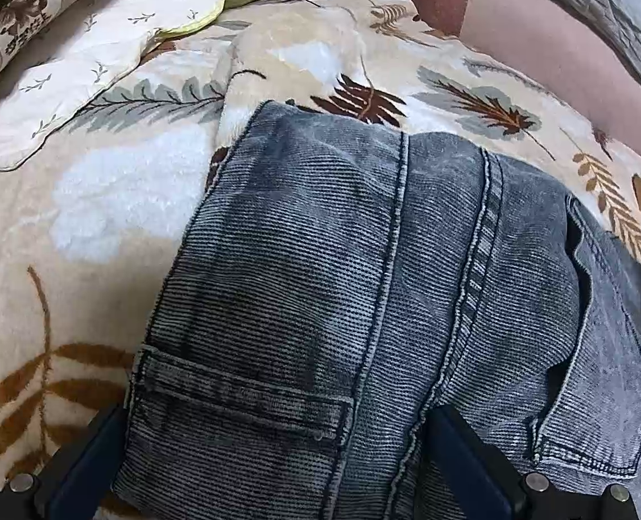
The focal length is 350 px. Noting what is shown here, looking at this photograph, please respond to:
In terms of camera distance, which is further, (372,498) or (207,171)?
(207,171)

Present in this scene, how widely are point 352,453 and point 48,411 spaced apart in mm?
112

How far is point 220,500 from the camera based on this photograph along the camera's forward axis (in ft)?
0.247

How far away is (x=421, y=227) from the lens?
4.46 inches

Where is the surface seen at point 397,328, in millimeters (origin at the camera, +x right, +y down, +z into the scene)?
(23, 20, 101)

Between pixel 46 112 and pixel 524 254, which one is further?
pixel 46 112

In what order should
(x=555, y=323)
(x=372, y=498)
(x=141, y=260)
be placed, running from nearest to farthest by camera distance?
(x=372, y=498) → (x=555, y=323) → (x=141, y=260)

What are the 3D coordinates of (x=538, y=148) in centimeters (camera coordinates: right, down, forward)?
(20.8, -11.1, 27.3)

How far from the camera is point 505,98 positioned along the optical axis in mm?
327

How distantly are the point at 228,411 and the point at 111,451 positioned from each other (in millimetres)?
37

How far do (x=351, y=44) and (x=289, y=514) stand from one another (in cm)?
30.7

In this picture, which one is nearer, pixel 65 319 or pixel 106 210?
pixel 65 319

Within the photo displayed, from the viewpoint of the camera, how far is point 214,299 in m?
0.099

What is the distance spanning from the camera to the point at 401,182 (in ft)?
0.396

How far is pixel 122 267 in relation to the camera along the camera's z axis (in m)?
0.125

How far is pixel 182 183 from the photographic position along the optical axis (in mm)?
156

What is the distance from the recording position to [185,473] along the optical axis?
7.8 centimetres

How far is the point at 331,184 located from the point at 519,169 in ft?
0.317

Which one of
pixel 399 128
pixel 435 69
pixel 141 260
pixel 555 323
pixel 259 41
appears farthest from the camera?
pixel 435 69

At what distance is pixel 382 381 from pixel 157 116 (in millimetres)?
198

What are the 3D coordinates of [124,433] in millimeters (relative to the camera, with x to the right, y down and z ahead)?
(-58, 51, 83)

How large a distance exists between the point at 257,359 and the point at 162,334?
3.1 centimetres

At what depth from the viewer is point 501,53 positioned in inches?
18.55
